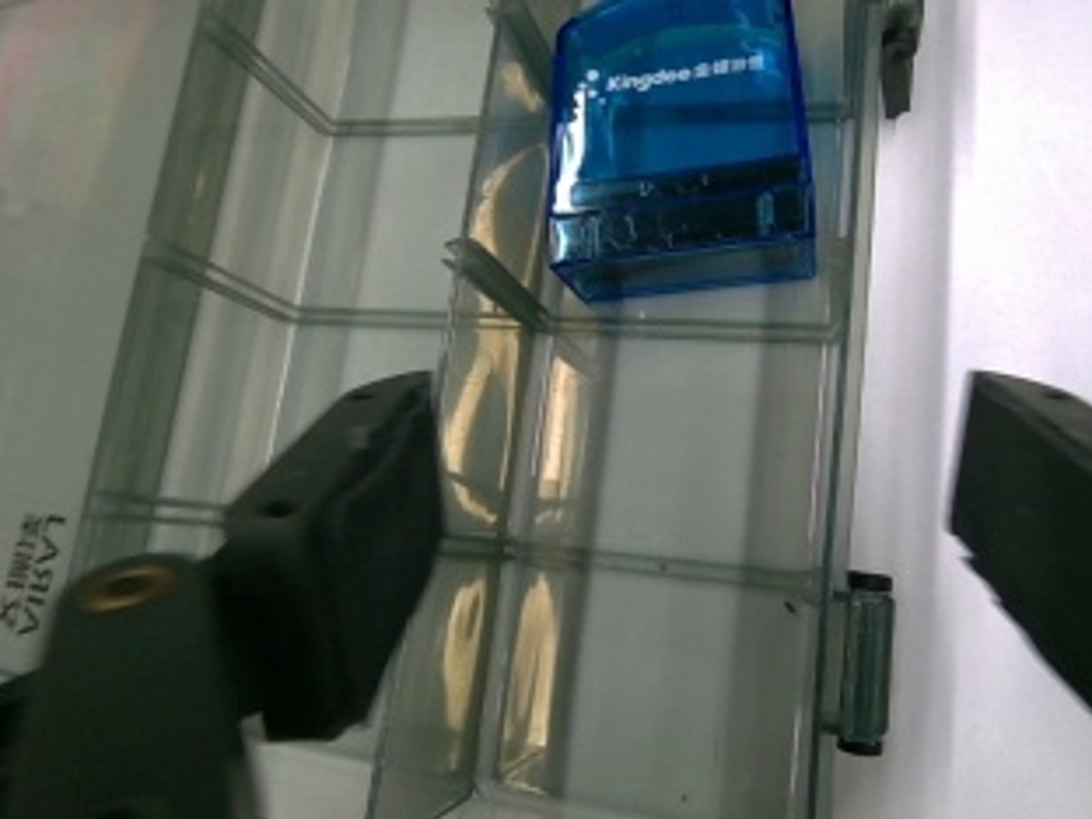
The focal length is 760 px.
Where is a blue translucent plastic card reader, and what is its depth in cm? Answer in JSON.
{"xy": [680, 166], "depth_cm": 14.1}
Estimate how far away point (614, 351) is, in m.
0.161
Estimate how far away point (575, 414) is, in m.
0.160
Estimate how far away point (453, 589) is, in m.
0.156
